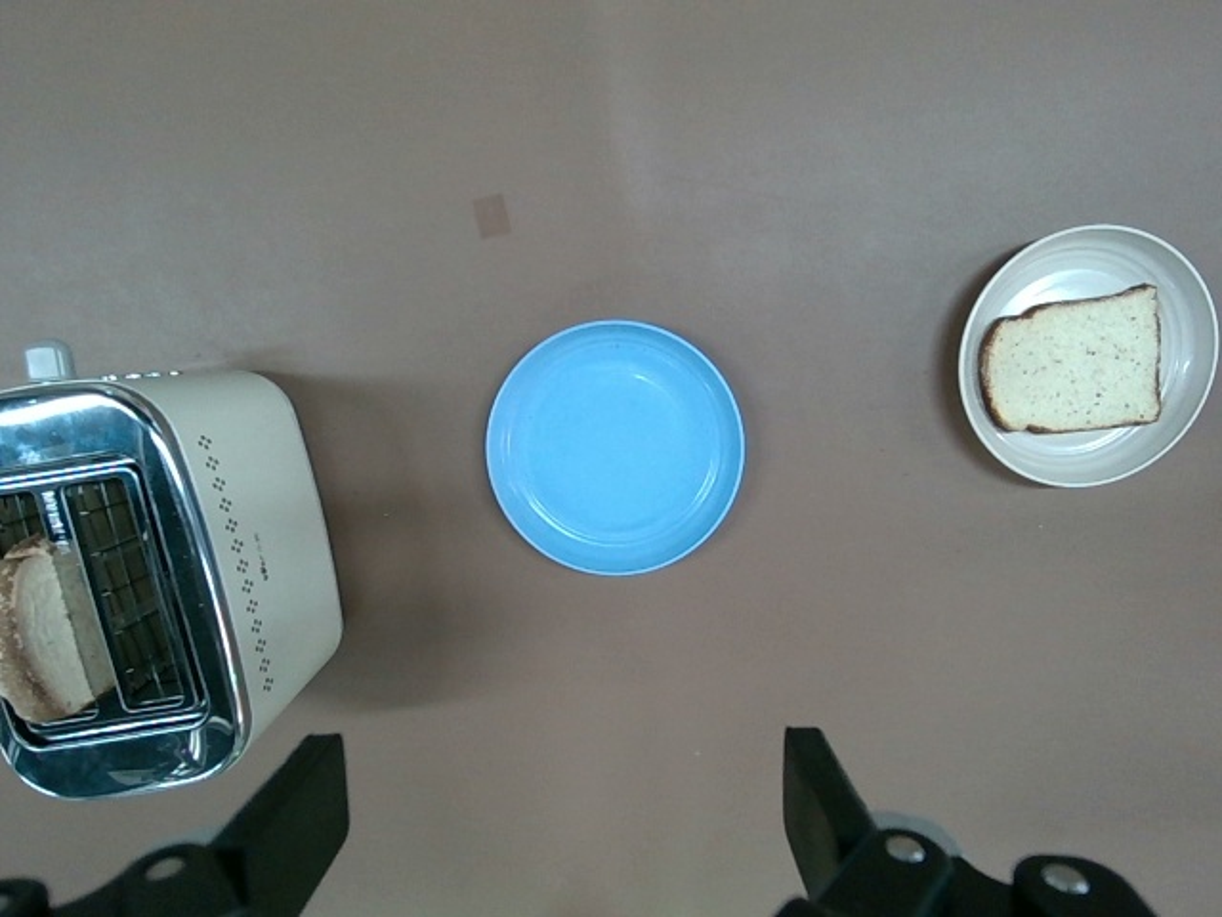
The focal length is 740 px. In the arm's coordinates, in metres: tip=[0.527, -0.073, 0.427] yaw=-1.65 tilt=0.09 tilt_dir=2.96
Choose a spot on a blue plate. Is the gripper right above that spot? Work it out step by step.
Blue plate: at (617, 449)
Spot straight below the gripper: (609, 446)
Error right in the picture ~ 0.006 m
Error up in the picture ~ -0.003 m
Picture right, in the arm's axes = (cos(yaw), sin(yaw)) = (cos(-1.65), sin(-1.65)) = (-0.079, -0.997)
Picture up, in the arm's axes = (-sin(yaw), cos(yaw)) = (0.997, -0.079)
Move = error right * picture right + error up * picture up = 0.006 * (-0.079, -0.997) + (-0.003) * (0.997, -0.079) = (-0.003, -0.006) m
Goal = tip + move = (0.527, -0.073) + (-0.003, -0.006) = (0.524, -0.079) m
Length of the move = sqrt((-0.003)**2 + (-0.006)**2) = 0.007 m
Lined up (within 0.02 m)? 0.007 < 0.02, so yes
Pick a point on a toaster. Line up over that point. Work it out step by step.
Toaster: at (172, 478)
Spot straight below the gripper: (609, 446)
Error right in the picture ~ -0.243 m
Error up in the picture ~ 0.014 m (measured in the arm's xy plane; from this camera angle, the point appears below the landing spot)
Picture right, in the arm's axes = (cos(yaw), sin(yaw)) = (cos(-1.65), sin(-1.65)) = (-0.079, -0.997)
Picture up, in the arm's axes = (-sin(yaw), cos(yaw)) = (0.997, -0.079)
Move = error right * picture right + error up * picture up = -0.243 * (-0.079, -0.997) + 0.014 * (0.997, -0.079) = (0.033, 0.241) m
Goal = tip + move = (0.527, -0.073) + (0.033, 0.241) = (0.560, 0.168) m
Length of the move = sqrt(0.033**2 + 0.241**2) = 0.243 m
Lined up already (within 0.02 m)? 0.243 >= 0.02, so no
